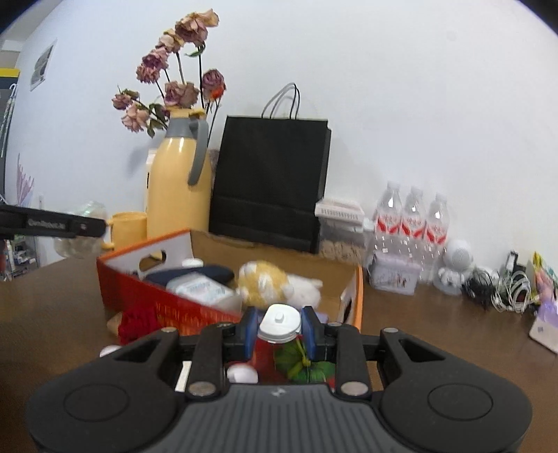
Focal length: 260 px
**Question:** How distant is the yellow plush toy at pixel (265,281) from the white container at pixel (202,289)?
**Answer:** 89 millimetres.

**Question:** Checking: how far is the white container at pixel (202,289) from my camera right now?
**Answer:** 316 millimetres.

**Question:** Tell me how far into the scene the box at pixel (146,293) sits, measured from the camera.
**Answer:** 256 millimetres.

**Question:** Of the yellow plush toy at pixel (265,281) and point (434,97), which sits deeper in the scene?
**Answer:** Point (434,97).

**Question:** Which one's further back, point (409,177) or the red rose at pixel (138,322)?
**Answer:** Point (409,177).

